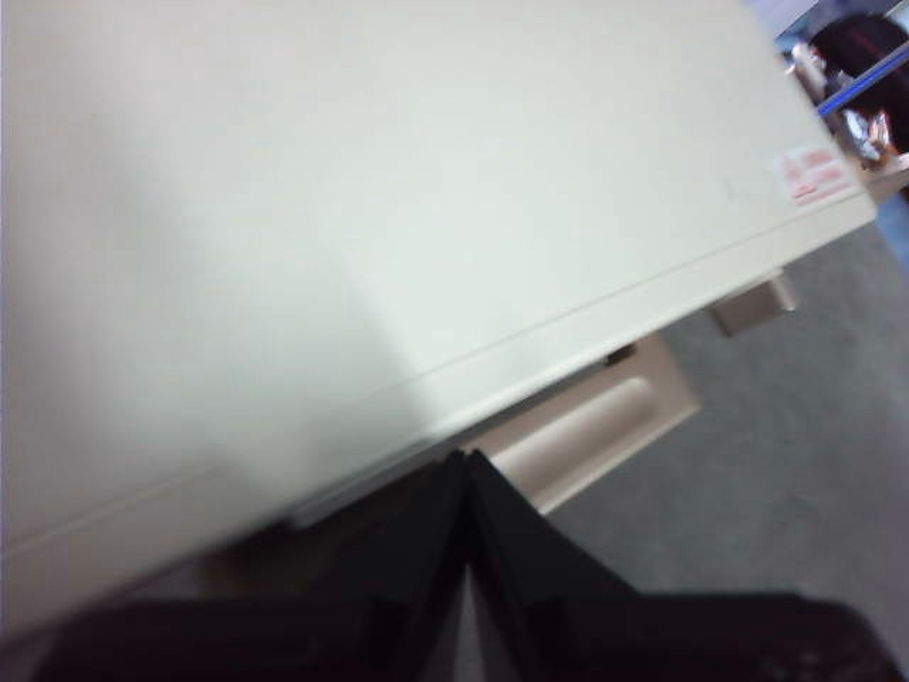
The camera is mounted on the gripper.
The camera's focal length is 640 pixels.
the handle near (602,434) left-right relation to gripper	right
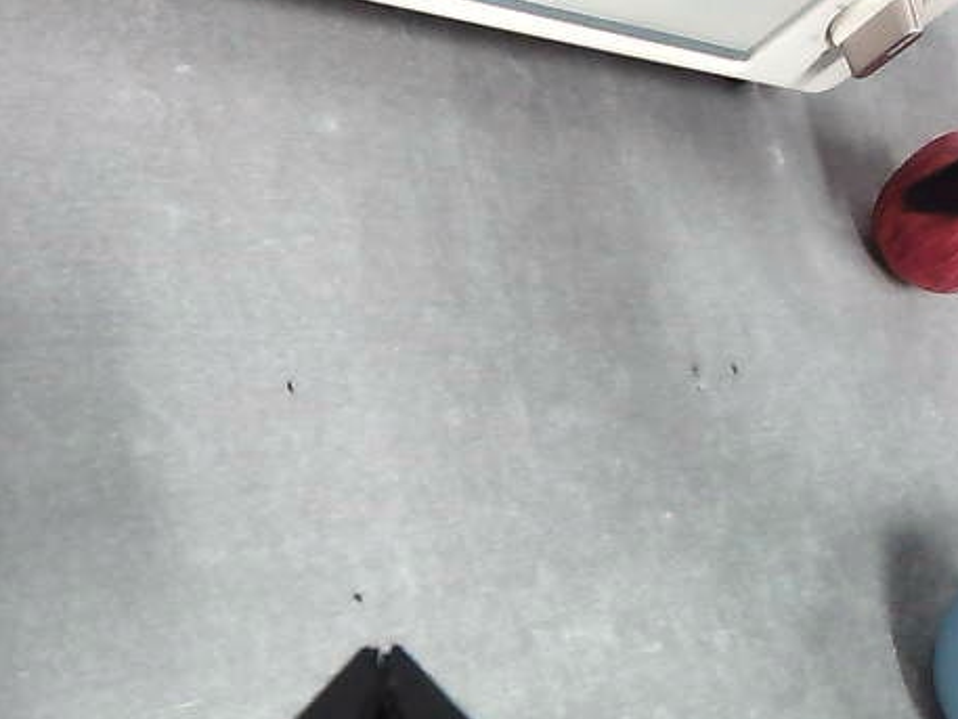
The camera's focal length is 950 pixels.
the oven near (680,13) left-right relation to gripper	right
